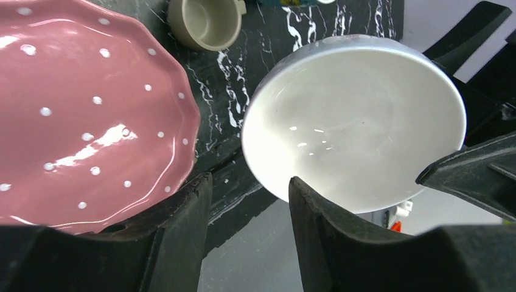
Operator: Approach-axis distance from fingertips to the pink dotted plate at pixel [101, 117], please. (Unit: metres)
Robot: 0.079 m
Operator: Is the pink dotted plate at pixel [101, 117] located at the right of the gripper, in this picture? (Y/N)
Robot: N
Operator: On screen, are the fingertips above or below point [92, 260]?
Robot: above
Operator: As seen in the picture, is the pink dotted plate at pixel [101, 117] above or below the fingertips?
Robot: above
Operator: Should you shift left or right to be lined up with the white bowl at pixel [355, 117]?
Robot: right
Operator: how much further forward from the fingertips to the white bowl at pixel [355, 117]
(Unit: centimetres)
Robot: 4.5 cm
